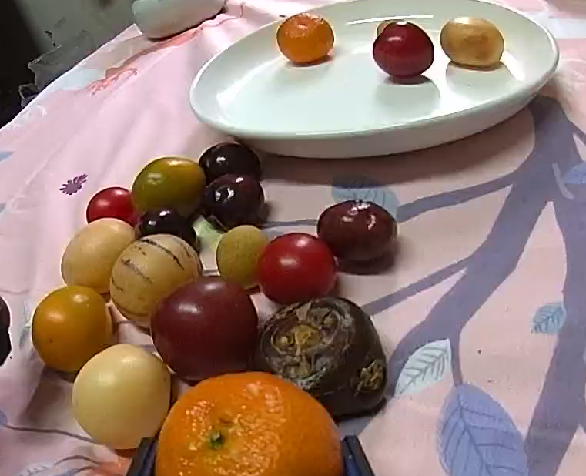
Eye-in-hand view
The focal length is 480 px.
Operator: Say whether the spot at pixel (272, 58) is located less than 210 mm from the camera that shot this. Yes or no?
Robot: No.
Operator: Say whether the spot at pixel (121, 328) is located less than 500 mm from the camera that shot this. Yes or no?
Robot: Yes.
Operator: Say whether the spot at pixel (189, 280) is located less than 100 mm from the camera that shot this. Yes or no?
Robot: No.
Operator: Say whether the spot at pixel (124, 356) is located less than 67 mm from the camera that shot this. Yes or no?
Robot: No.
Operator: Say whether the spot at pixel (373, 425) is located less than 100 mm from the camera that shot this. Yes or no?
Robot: No.
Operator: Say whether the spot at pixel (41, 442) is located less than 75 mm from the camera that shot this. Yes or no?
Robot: No.
